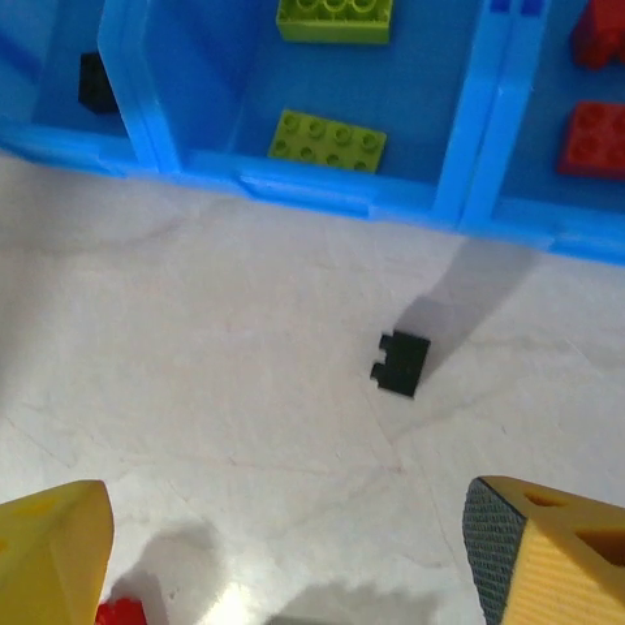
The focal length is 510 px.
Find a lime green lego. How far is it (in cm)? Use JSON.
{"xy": [305, 20], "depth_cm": 29.9}
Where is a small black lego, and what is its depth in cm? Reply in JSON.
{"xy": [397, 374], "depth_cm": 25.8}
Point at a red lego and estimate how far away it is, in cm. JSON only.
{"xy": [620, 142], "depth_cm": 24.9}
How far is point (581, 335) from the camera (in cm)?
26.8
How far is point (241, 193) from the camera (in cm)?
28.0
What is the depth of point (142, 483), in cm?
32.2
